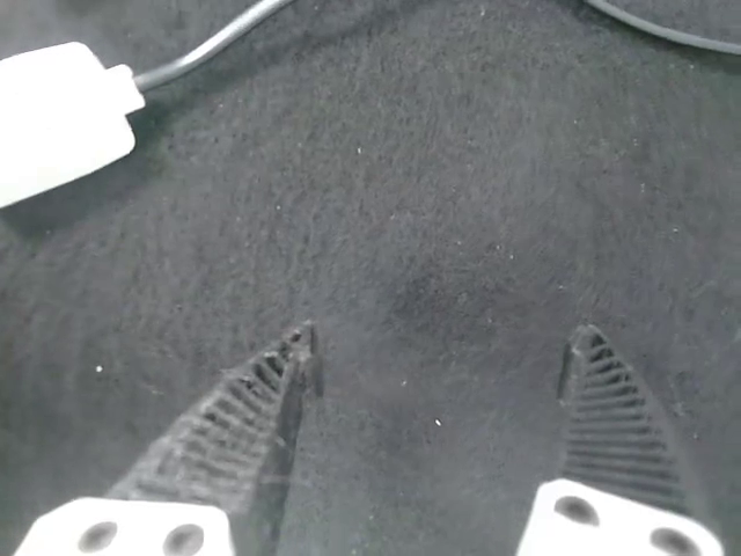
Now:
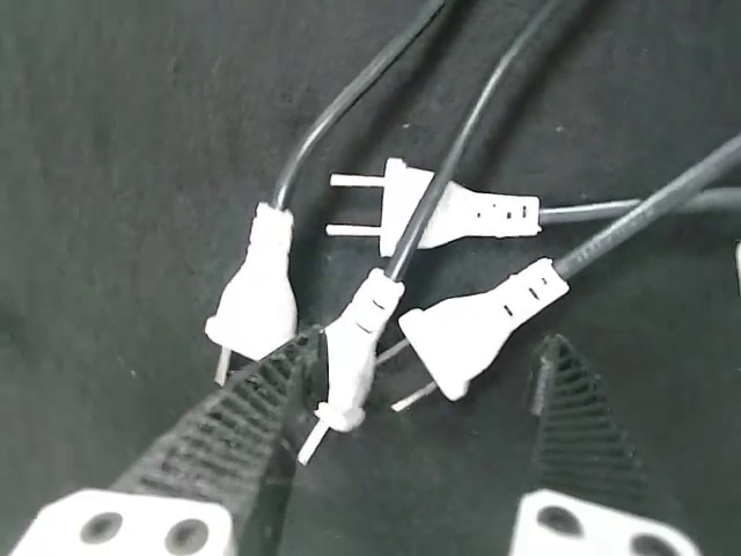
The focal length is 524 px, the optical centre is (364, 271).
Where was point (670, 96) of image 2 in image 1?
out of view
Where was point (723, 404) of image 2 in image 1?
out of view
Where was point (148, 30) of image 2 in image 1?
out of view
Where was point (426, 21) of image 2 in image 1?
out of view
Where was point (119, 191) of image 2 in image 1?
out of view
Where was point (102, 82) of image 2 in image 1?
out of view
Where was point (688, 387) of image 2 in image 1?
out of view
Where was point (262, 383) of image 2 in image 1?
on the gripper
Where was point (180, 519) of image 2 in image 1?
on the gripper
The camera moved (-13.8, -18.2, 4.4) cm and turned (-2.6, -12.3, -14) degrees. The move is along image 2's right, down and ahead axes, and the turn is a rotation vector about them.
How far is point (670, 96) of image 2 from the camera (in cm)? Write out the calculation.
Match in image 1: out of view, so can't triangulate
Depth by eye: about 12.4 cm
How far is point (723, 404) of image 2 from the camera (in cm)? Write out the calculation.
Match in image 1: out of view, so can't triangulate
Depth by eye: about 12.4 cm
